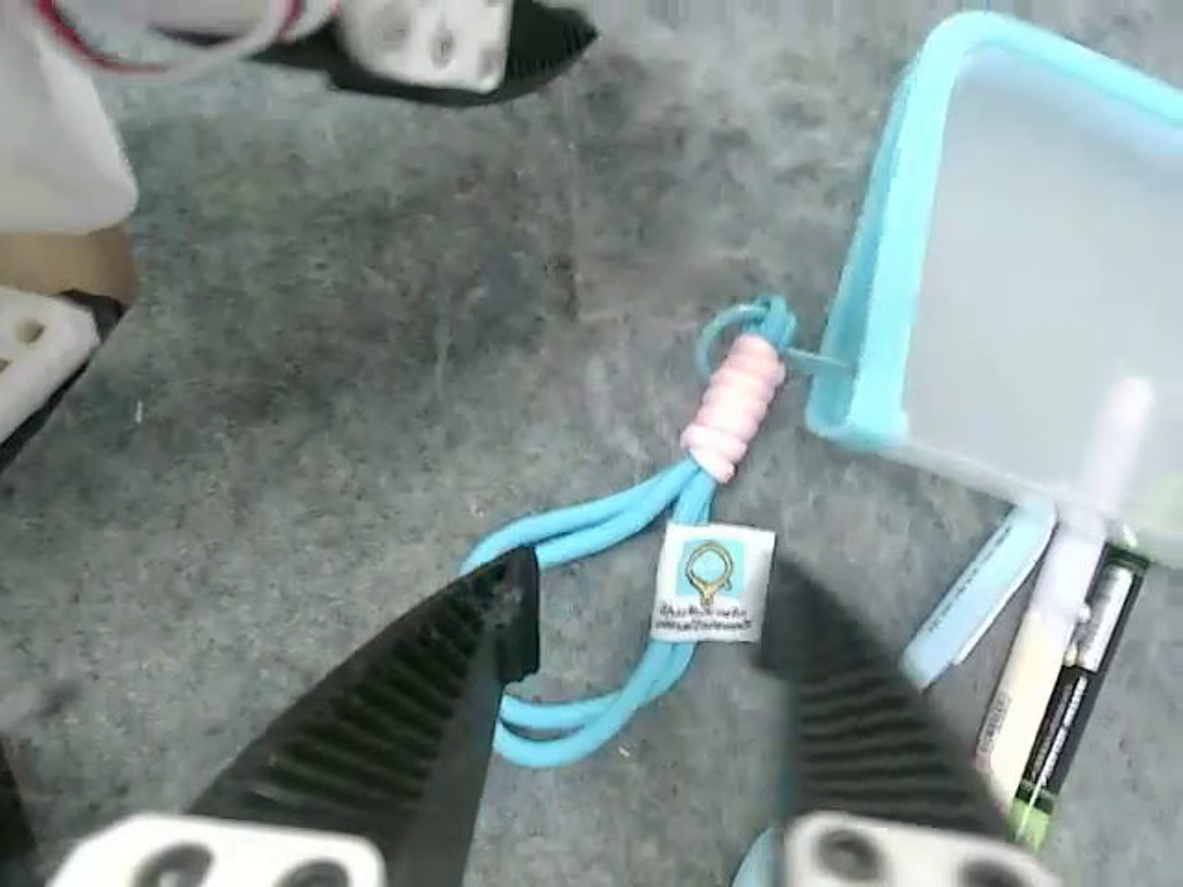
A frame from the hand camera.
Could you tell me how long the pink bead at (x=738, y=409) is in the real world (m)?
0.035 meters.
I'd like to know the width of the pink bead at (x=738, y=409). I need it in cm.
1.5 centimeters.
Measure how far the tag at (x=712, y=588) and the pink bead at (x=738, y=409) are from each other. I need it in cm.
4.5 centimeters.
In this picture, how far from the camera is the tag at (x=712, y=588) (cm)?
20.8 centimeters.
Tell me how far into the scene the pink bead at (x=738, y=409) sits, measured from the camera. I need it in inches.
8.1 inches.
